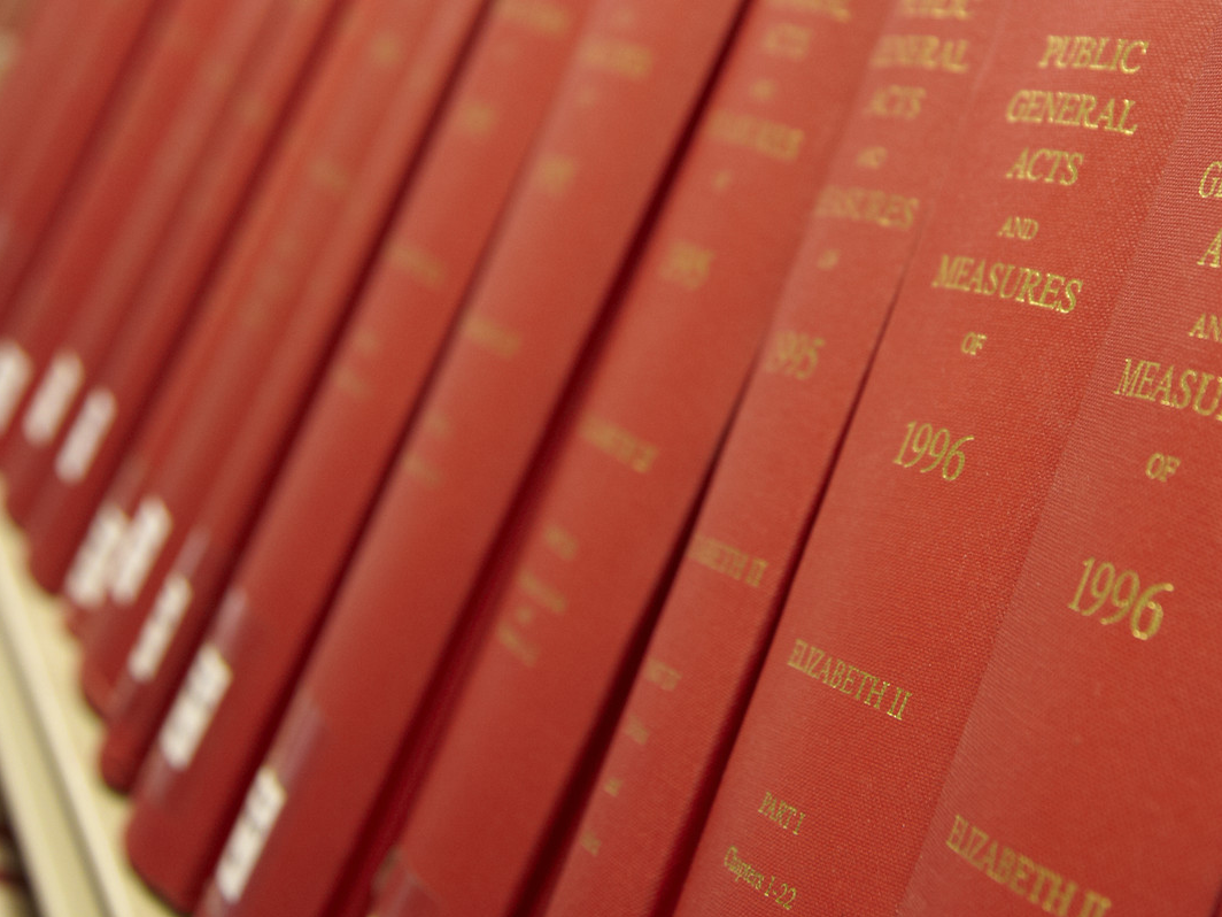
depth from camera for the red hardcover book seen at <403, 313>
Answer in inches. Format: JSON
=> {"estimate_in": 15.6}
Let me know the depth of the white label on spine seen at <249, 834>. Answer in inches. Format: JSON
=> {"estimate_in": 14.6}
